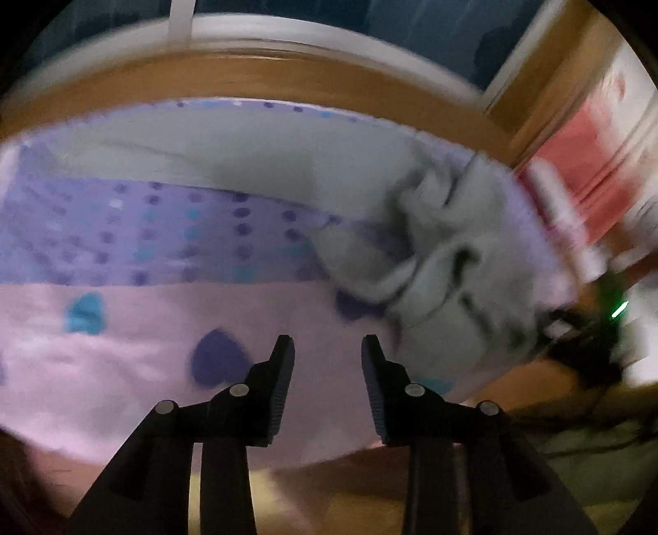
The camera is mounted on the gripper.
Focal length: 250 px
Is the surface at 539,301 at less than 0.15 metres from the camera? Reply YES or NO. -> NO
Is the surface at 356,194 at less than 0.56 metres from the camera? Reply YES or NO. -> YES
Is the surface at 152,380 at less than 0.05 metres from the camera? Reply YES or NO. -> NO
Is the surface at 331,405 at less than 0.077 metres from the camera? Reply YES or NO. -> NO
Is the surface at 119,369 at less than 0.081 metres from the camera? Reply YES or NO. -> NO
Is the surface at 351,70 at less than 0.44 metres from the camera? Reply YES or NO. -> YES
